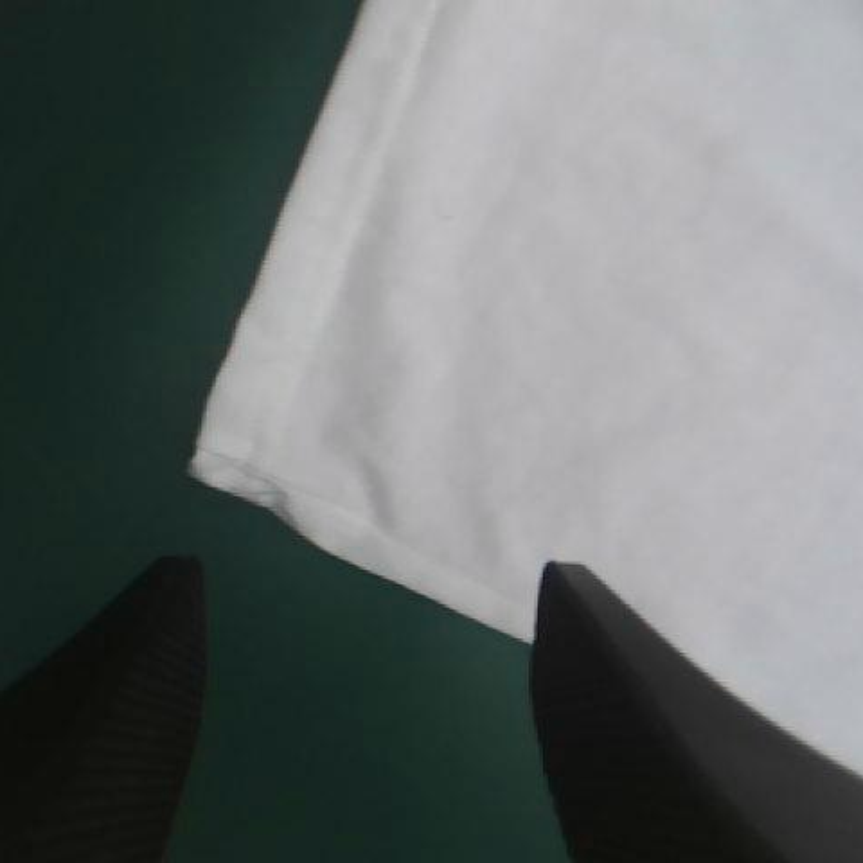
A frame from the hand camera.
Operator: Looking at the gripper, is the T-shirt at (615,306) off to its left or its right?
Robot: right
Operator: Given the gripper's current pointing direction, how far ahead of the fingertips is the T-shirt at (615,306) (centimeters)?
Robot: 10.9 centimeters
